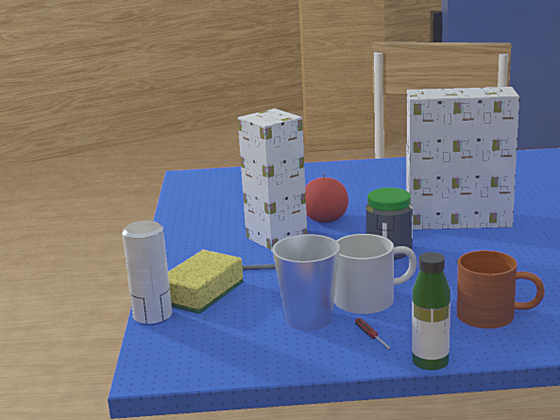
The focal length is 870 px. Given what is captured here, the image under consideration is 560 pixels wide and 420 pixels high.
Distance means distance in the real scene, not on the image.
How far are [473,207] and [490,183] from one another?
1.89 inches

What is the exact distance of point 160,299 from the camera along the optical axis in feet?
3.837

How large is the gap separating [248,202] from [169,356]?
37.0 centimetres

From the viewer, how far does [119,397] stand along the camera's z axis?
1026 millimetres

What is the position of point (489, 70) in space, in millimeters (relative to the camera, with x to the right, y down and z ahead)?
(634, -423, 2618)

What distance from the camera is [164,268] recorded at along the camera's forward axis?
45.89 inches

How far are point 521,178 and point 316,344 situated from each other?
70.3 cm

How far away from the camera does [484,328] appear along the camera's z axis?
112.3 centimetres

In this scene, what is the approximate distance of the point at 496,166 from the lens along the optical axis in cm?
138.7

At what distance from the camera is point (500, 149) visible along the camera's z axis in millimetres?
1376

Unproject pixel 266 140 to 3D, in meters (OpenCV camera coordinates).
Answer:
(-0.020, -0.106, 1.321)

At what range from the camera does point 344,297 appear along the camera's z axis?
1.183 metres

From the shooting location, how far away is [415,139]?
4.523 ft

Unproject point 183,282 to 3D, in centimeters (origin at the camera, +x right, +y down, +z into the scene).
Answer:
(-13.2, 10.0, 120.6)

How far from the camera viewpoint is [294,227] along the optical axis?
1.402 m

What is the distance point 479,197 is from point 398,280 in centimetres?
27.6

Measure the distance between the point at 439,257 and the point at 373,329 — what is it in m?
0.160

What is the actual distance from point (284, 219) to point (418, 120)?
0.863ft
